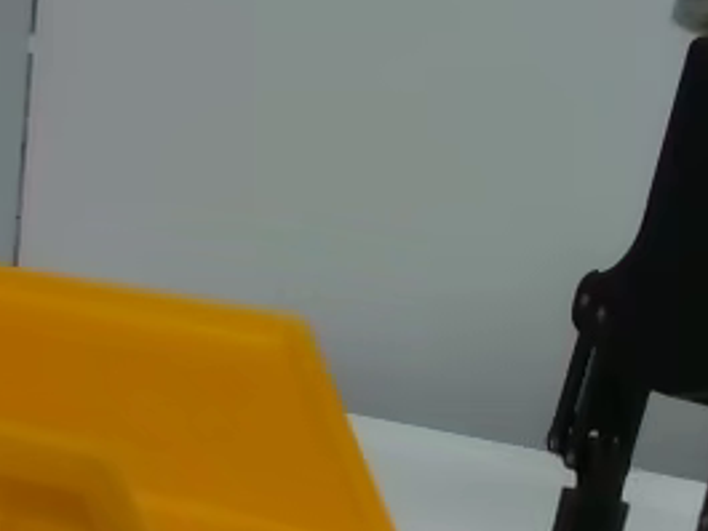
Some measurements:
How far away does the point at column 533, row 238 sit from the point where this was shot?
approximately 0.841 m
The point at column 452, row 425 vs the point at column 297, row 425: how much deeper into the scene is the first?
approximately 0.394 m
Depth comparison between the point at column 394, row 484 and the point at column 49, row 6: which is farther?
the point at column 49, row 6
Depth reading at the point at column 378, row 446?
approximately 0.753 m
Give the 3D distance separating the point at column 297, row 425 and the point at column 49, row 6.
approximately 0.437 m
the depth at the point at column 511, row 228?
approximately 0.841 m
If you stretched a string from the point at column 533, row 238 straight to the point at column 378, row 446, how long would it be?
approximately 0.154 m
